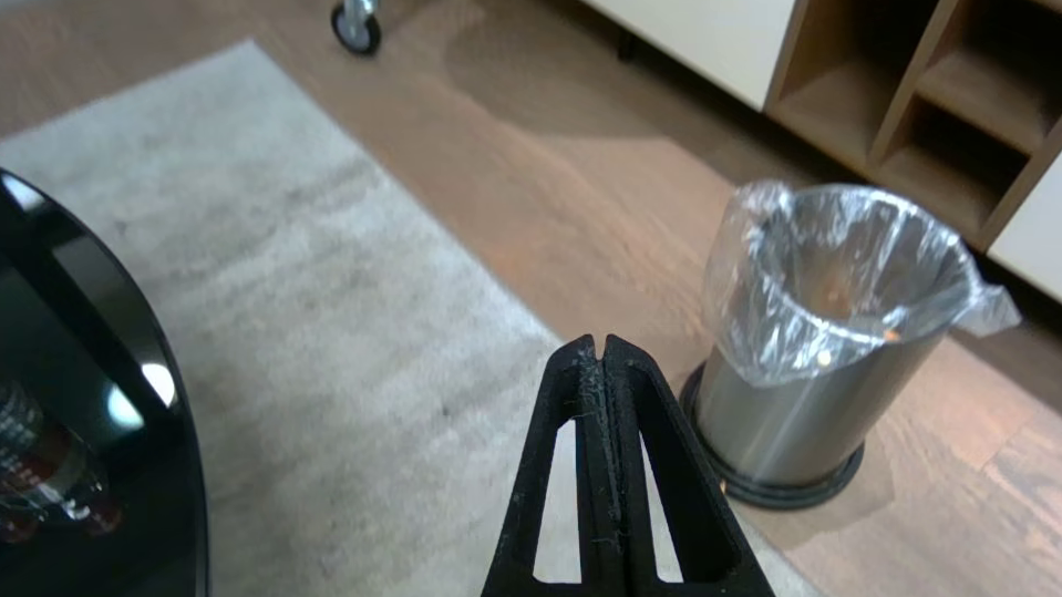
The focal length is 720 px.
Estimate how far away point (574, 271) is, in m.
1.090
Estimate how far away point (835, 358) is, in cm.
60.5
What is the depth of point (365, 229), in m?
1.126
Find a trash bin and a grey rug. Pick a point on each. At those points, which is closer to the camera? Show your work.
Trash bin: pixel (844, 281), depth ≈ 73.4 cm
Grey rug: pixel (362, 351), depth ≈ 99.4 cm
Depths: 73.4 < 99.4
Closer: trash bin
